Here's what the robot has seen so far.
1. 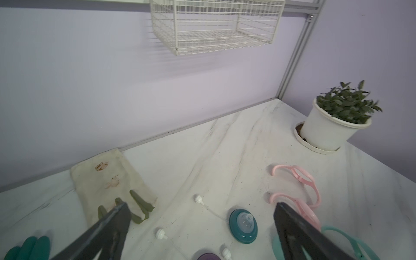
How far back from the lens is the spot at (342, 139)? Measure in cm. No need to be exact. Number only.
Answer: 50
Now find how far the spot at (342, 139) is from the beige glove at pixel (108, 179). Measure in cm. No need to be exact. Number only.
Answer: 75
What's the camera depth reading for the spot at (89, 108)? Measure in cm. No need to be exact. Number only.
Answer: 40
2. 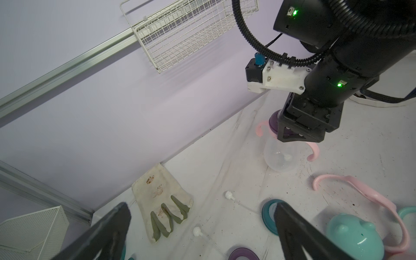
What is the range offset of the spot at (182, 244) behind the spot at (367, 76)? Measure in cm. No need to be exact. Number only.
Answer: 20
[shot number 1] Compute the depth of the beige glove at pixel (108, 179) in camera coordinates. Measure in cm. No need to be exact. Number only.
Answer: 40
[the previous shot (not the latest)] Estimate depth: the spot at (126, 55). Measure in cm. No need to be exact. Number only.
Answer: 38
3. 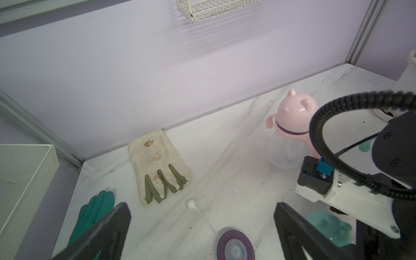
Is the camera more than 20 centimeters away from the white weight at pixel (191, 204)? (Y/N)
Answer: Y
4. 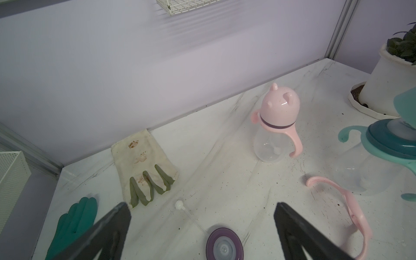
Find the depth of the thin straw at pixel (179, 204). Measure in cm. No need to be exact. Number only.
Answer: 33
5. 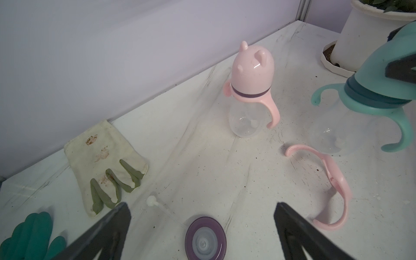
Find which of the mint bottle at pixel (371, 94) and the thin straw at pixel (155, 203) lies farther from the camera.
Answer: thin straw
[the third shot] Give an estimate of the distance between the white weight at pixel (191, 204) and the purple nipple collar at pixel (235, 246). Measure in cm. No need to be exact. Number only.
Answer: 12
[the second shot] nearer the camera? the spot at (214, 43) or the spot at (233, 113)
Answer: spot at (214, 43)
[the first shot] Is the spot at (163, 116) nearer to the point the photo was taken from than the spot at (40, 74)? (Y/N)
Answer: N
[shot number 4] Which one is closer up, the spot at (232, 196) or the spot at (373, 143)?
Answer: spot at (373, 143)
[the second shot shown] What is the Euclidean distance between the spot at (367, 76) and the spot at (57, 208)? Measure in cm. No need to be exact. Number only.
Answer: 58
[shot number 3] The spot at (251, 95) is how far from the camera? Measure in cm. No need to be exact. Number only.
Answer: 61
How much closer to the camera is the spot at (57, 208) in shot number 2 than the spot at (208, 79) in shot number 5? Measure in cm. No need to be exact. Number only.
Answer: 16
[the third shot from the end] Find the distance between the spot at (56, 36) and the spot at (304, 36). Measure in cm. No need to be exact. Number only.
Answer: 74
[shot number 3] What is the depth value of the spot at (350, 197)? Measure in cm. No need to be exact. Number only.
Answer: 17
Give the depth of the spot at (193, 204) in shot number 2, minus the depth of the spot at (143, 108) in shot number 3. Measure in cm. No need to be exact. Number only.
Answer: -9
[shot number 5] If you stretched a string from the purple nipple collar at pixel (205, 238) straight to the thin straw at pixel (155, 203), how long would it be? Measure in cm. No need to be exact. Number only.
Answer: 12
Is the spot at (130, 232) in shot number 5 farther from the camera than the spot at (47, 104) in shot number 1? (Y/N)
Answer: N
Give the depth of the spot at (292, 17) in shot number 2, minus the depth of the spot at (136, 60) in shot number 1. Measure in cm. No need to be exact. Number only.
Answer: -24
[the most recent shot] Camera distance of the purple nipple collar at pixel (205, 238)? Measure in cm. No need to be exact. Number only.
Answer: 23
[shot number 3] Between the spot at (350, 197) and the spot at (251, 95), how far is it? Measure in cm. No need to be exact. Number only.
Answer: 49
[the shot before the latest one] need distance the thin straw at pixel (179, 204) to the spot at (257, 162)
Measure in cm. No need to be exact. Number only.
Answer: 22
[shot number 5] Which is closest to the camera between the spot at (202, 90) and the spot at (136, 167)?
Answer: spot at (136, 167)
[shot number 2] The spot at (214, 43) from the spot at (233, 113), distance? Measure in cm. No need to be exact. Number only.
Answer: 27
